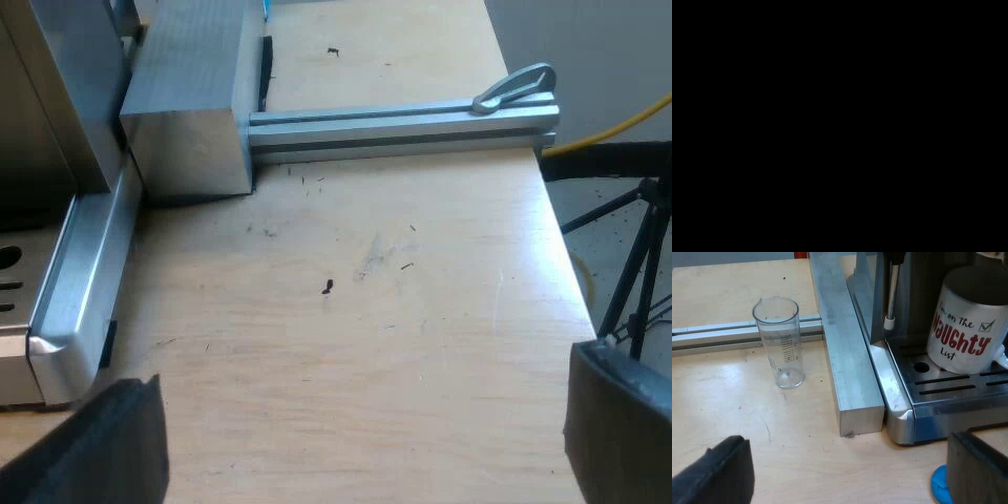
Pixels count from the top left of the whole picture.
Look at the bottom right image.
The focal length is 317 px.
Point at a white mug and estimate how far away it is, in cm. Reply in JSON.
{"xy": [969, 331], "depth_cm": 33.1}
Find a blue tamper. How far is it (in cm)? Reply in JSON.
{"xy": [942, 485], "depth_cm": 32.7}
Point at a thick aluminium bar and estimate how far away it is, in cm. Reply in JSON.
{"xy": [845, 351], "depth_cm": 41.2}
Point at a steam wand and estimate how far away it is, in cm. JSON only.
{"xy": [891, 297], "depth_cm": 36.6}
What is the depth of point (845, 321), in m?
0.456
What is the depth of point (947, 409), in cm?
34.4
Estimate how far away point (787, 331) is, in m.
0.367
